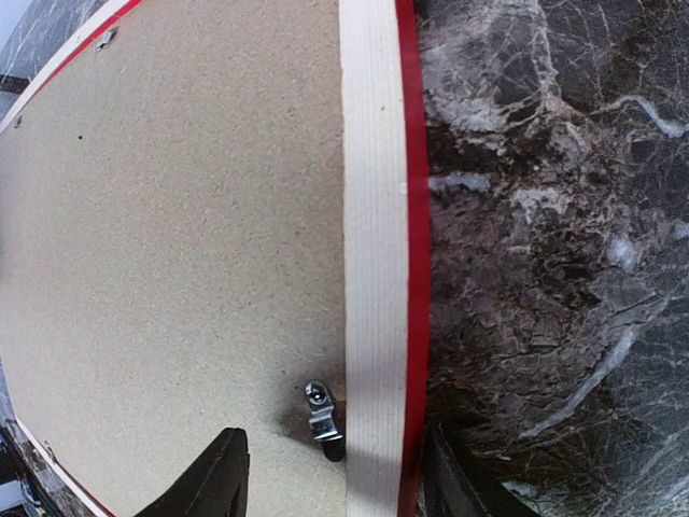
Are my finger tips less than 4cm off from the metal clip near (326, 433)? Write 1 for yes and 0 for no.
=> 1
